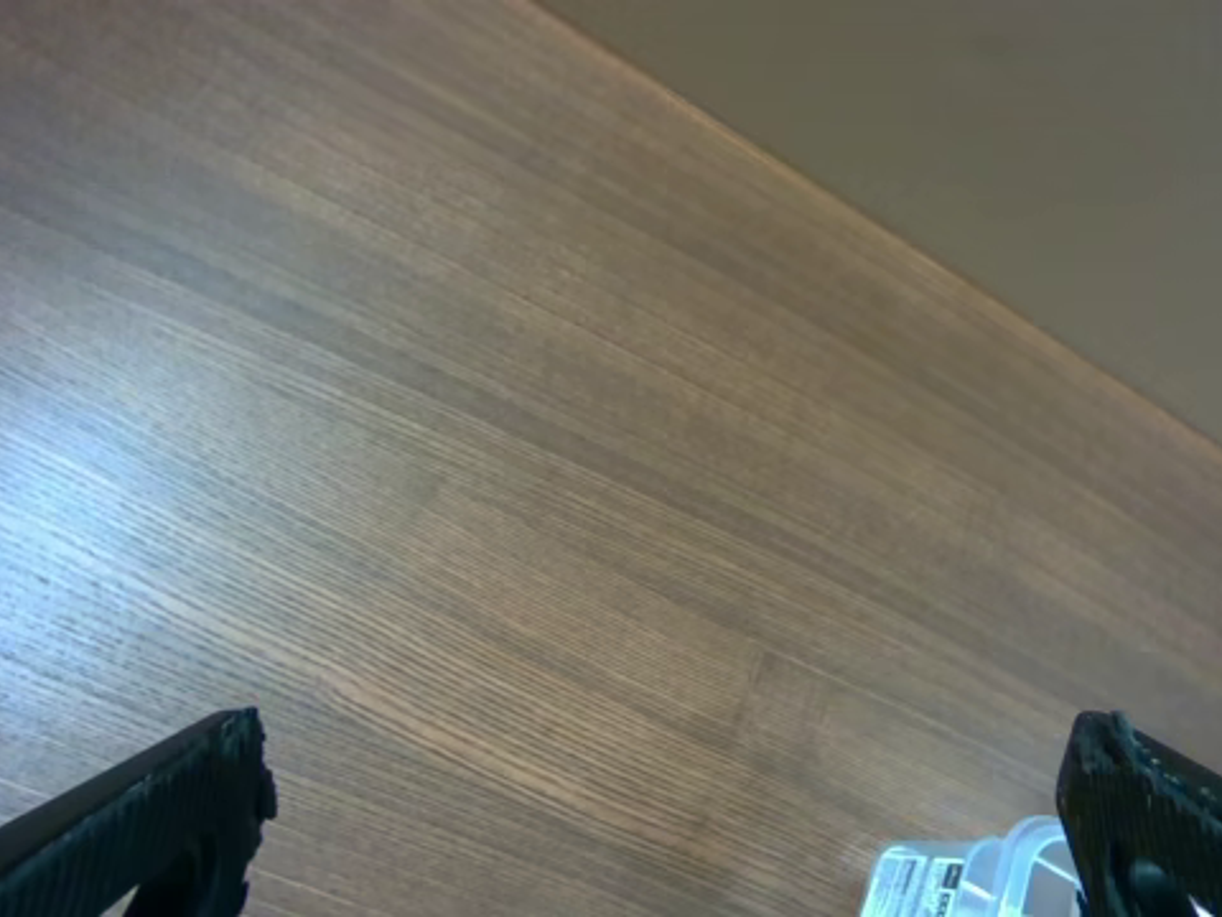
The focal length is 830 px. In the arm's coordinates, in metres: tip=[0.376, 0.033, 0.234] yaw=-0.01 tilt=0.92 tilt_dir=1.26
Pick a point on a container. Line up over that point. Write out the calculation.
Container: at (991, 877)
Where the gripper would land: (425, 794)
Error right in the picture ≈ 0.184 m
Error up in the picture ≈ -0.025 m
Picture right, in the arm's axes = (cos(yaw), sin(yaw)) = (cos(-0.01), sin(-0.01)) = (1.000, -0.010)
Picture up, in the arm's axes = (-sin(yaw), cos(yaw)) = (0.010, 1.000)
Move = error right * picture right + error up * picture up = 0.184 * (1.000, -0.010) + (-0.025) * (0.010, 1.000) = (0.184, -0.027) m
Goal = tip + move = (0.376, 0.033) + (0.184, -0.027) = (0.560, 0.006) m
Length of the move = sqrt(0.184^2 + (-0.027)^2) = 0.186 m
Lined up to begin with (within 0.02 m)? 0.186 >= 0.02, so no
